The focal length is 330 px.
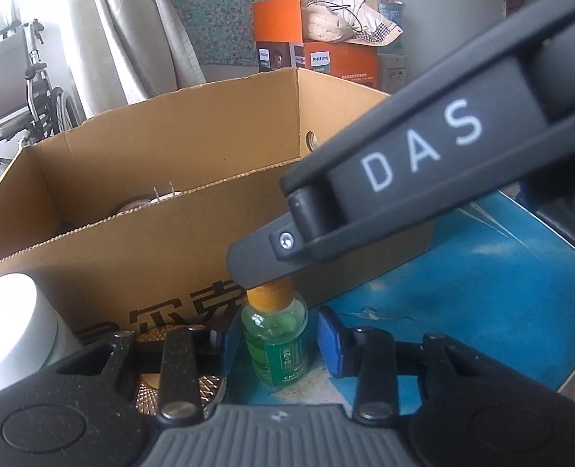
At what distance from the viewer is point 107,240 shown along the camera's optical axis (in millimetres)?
135

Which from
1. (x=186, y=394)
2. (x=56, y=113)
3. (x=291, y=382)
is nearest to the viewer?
(x=186, y=394)

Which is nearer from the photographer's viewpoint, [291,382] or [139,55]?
[291,382]

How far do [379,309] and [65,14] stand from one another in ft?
4.364

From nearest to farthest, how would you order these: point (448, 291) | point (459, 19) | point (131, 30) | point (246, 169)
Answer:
point (448, 291) < point (246, 169) < point (131, 30) < point (459, 19)

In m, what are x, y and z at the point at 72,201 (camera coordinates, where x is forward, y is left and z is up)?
(0.306, 0.231, 0.035)

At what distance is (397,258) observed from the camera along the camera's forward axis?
246mm

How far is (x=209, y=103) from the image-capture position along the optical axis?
0.328 meters

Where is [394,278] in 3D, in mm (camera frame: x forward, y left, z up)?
(243, -81, -34)

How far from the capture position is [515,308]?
0.206m

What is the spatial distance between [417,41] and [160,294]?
2749 millimetres

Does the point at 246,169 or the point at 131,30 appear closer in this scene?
the point at 246,169

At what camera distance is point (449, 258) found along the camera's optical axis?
25.5cm

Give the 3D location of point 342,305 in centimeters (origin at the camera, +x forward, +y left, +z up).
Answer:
(22.4, -3.8, -5.0)

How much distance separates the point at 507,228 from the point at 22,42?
1.885 metres

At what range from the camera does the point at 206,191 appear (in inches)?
5.76

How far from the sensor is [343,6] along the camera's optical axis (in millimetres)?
1258

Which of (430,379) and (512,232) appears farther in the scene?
(512,232)

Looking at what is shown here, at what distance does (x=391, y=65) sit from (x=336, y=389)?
2.296 metres

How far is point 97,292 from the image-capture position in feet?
0.479

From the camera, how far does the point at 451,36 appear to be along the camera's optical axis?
7.438 ft

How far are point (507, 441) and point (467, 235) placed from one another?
264mm

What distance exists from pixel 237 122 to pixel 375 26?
1300mm
